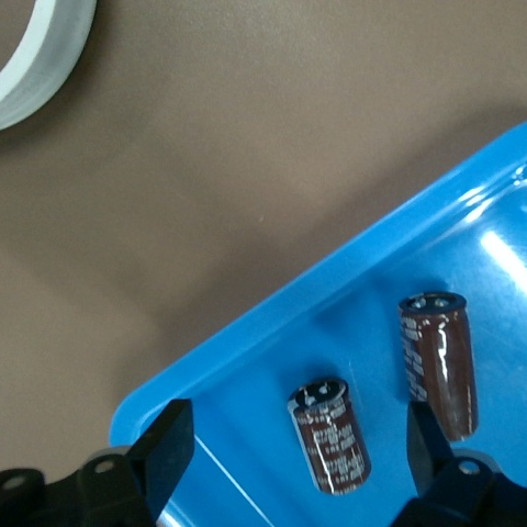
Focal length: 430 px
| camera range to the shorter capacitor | 19.0cm |
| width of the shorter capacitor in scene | 2.7cm |
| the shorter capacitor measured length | 5.3cm |
